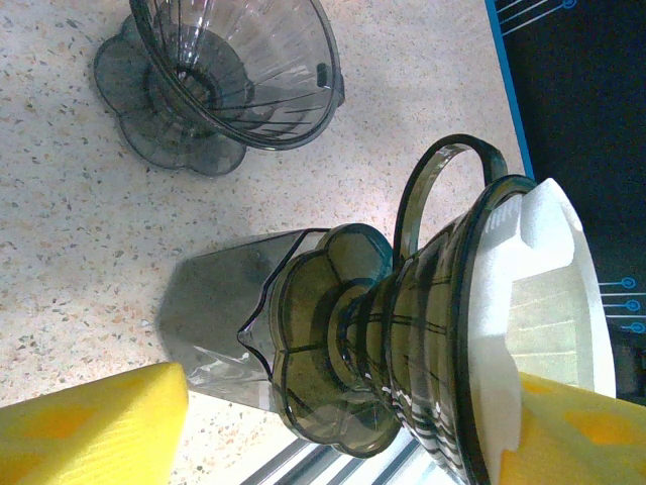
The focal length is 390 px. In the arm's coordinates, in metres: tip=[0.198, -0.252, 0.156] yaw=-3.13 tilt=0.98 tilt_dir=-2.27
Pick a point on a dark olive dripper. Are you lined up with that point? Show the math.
Dark olive dripper: at (424, 333)
Going straight down, the gripper lands at: (126, 351)
Error right in the image ~ 0.019 m
Error up in the image ~ 0.012 m
Image right, in the arm's axes = (cos(yaw), sin(yaw)) = (cos(-3.13), sin(-3.13)) = (-1.000, -0.012)
Image up, in the arm's axes = (-sin(yaw), cos(yaw)) = (0.012, -1.000)
Move = error right * image right + error up * image up = 0.019 * (-1.000, -0.012) + 0.012 * (0.012, -1.000) = (-0.019, -0.012) m
Goal = tip + move = (0.198, -0.252) + (-0.019, -0.012) = (0.179, -0.264) m
Length of the move = sqrt((-0.019)**2 + (-0.012)**2) = 0.022 m
Lined up (within 0.02 m)? 0.022 >= 0.02, so no
